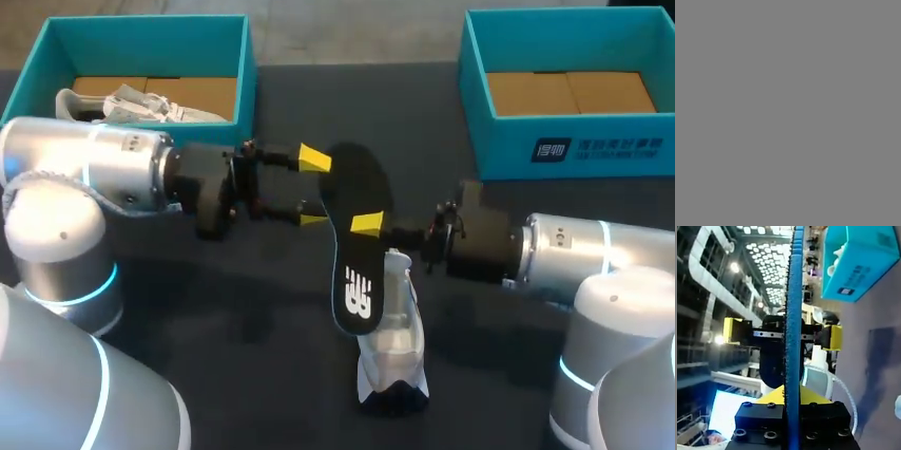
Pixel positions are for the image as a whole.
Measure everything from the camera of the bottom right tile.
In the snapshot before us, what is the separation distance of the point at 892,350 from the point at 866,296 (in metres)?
0.255

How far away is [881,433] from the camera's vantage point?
1.066 ft

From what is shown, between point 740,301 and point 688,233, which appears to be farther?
point 740,301

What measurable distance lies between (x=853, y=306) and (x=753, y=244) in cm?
792.4

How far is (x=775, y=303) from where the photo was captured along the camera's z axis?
8.068m

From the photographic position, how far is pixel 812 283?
6653 mm

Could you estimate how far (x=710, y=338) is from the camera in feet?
23.435

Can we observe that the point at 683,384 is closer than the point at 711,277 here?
Yes

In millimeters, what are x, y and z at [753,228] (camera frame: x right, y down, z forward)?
(-1631, -4811, 6329)

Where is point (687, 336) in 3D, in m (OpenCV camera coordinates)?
(-3.993, 0.014, 5.891)

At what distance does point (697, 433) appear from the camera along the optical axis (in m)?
5.960

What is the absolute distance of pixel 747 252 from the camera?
738.9 cm

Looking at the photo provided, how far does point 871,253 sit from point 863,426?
482mm

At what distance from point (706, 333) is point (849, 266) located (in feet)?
24.489

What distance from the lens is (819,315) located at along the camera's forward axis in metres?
2.480

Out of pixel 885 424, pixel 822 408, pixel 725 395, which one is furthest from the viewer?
pixel 725 395

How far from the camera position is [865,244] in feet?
1.026
